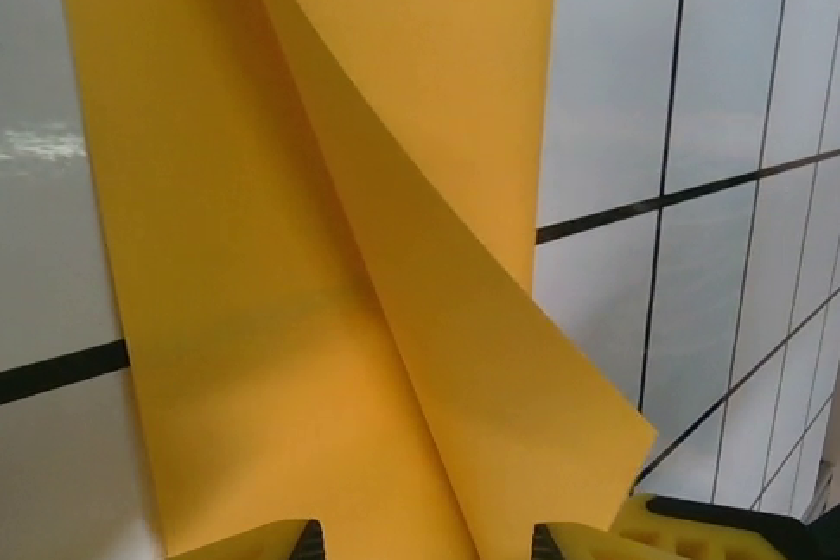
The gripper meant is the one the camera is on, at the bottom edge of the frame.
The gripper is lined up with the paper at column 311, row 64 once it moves 0.02 meters to the left and 0.06 meters up.
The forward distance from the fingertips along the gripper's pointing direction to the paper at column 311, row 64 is 0.04 meters.
